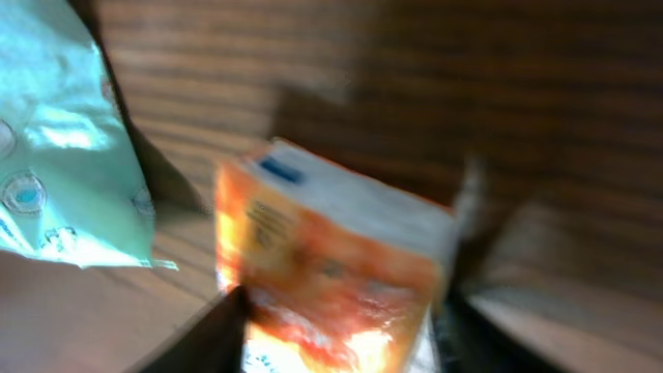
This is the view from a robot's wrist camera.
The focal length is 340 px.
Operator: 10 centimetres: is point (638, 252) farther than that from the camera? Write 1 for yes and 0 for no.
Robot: 0
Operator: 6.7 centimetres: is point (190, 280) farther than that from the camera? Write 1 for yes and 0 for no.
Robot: 1
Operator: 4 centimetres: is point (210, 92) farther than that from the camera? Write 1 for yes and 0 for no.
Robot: 1
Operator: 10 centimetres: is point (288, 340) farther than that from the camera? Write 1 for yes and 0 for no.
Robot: 0
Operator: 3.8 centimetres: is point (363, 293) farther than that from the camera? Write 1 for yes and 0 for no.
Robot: 1
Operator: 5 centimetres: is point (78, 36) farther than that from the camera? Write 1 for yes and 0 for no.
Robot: 1
